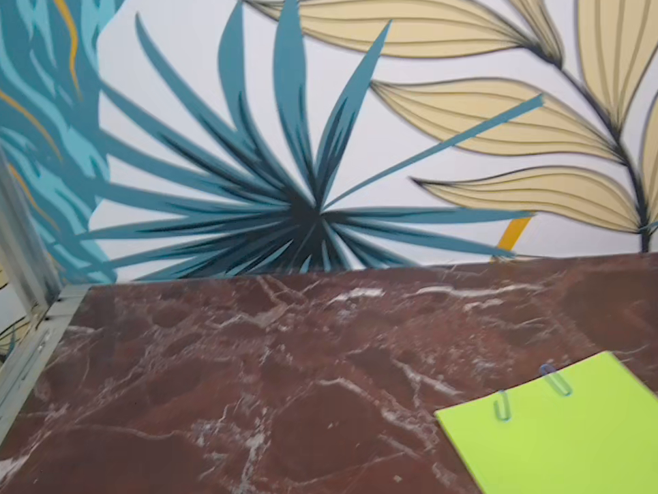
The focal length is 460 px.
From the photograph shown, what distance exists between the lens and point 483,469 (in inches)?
11.60

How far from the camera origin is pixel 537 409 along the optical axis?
0.333 meters

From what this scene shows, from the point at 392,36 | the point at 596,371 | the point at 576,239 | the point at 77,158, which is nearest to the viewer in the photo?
the point at 596,371

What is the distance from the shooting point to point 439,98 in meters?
0.434

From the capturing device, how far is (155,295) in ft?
1.501

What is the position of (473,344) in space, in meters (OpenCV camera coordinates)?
(0.122, 0.080, 0.391)

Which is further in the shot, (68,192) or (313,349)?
(68,192)

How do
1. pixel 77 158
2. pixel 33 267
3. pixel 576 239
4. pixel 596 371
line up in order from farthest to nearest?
pixel 576 239, pixel 33 267, pixel 77 158, pixel 596 371

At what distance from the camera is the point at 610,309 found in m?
0.424

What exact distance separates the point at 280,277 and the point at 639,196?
37.3 cm

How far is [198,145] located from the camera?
0.440 m

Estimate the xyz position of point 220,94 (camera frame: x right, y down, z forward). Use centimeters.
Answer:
(-9.8, -12.4, 42.0)

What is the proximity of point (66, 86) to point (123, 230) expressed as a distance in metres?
0.136

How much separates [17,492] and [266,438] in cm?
17.3

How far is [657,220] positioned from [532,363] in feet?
0.825

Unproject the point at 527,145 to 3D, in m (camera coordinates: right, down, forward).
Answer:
(0.187, -0.087, 0.462)

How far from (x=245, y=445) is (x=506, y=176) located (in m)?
0.345

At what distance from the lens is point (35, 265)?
47.3cm

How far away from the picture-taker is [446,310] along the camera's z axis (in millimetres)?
427

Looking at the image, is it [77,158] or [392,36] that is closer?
[392,36]

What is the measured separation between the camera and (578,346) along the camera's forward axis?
0.387 metres

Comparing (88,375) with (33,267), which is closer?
(88,375)

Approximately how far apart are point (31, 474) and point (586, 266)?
0.515 meters
